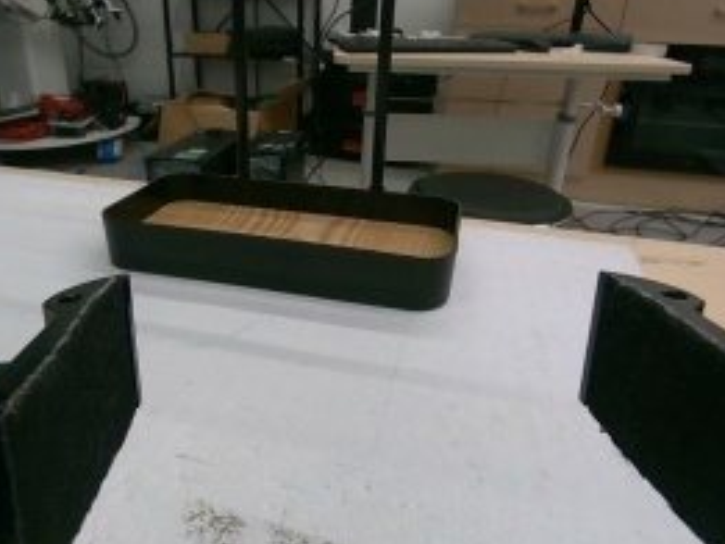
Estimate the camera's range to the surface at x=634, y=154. ~249.5 cm
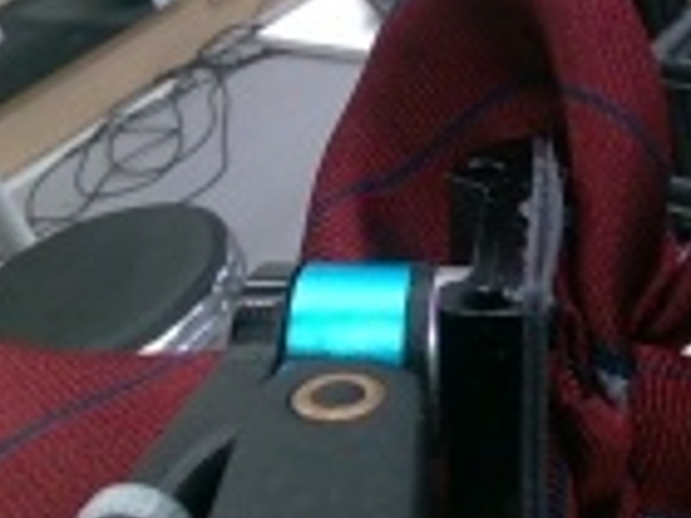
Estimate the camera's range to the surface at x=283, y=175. ~213.8 cm
